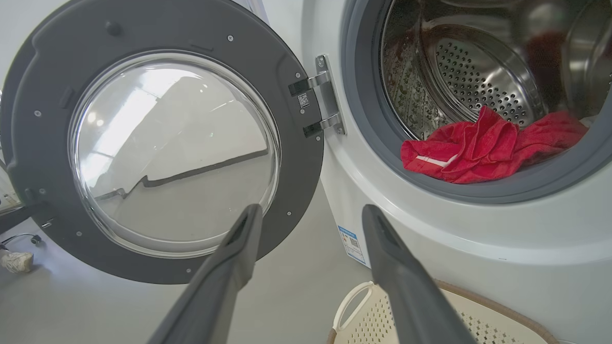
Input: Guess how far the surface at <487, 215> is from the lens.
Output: 12.5 in
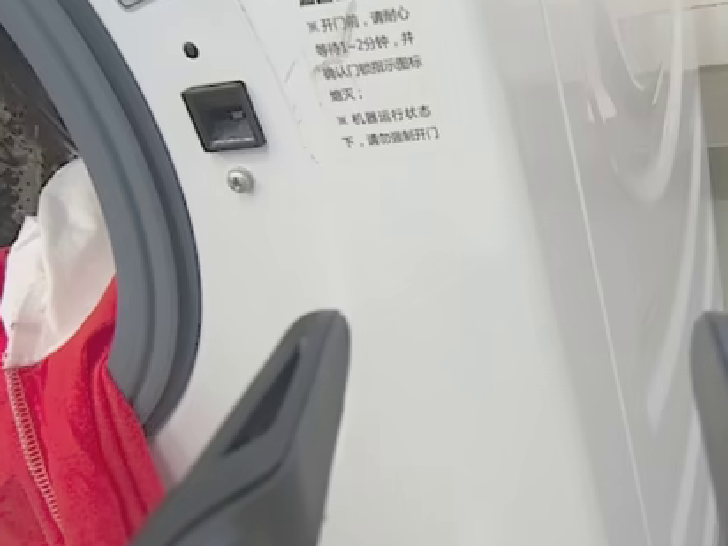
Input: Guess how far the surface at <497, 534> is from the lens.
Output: 11.6 in
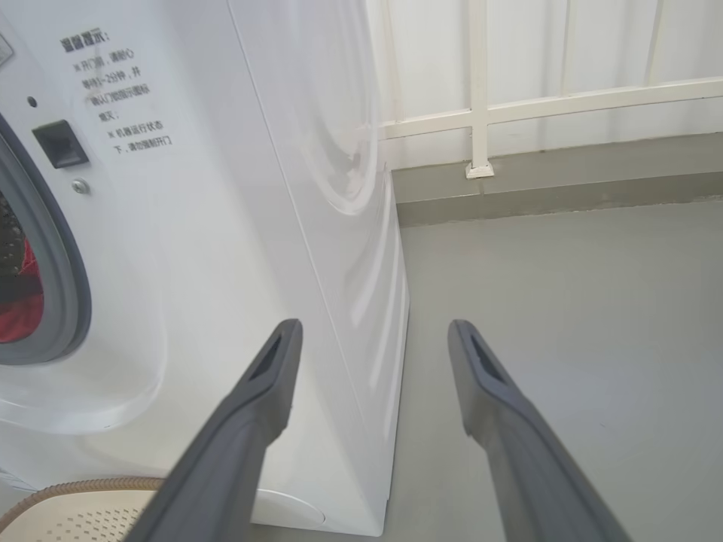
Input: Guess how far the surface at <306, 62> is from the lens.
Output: 9.4 in
